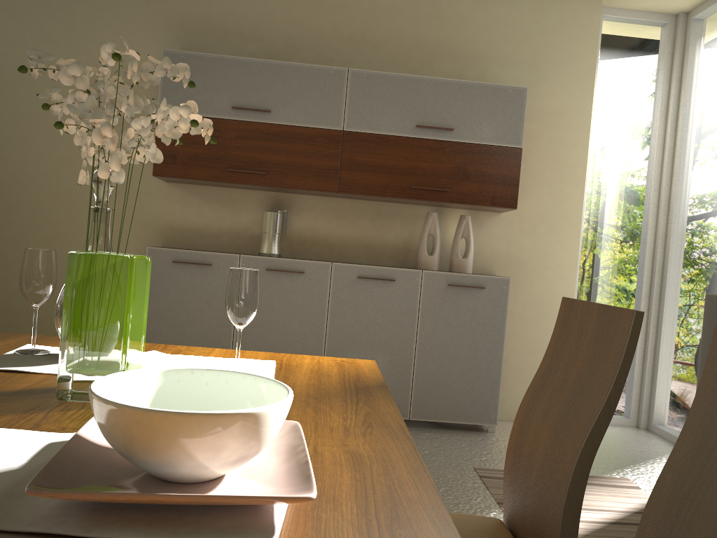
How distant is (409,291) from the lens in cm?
397

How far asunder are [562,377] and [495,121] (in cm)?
289

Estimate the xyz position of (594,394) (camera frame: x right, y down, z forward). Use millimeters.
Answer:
(457, 244, 1203)

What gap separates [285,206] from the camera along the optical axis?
4246 millimetres

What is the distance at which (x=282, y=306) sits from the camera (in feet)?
12.9

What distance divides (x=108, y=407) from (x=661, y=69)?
4.83 m

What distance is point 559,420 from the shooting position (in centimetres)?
128

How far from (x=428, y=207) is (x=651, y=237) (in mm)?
1666

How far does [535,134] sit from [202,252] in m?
2.41

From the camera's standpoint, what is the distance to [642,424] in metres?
4.49

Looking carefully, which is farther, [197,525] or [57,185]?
[57,185]

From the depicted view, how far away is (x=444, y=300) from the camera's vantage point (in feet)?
13.1

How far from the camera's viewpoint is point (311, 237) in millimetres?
4264

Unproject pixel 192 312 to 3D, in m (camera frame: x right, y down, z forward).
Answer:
(-1.04, 0.27, 3.89)

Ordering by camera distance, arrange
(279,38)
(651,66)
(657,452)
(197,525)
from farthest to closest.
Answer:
(651,66) > (279,38) > (657,452) > (197,525)

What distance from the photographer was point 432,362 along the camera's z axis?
399cm

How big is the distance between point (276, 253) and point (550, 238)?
6.27 ft

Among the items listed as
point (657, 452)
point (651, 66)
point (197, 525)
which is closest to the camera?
point (197, 525)

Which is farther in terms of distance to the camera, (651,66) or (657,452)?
(651,66)

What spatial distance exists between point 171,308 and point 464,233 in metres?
1.95

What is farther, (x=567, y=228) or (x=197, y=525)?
(x=567, y=228)

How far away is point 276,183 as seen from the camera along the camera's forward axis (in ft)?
12.8

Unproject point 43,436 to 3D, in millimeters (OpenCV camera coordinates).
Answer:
(-424, 226, 837)
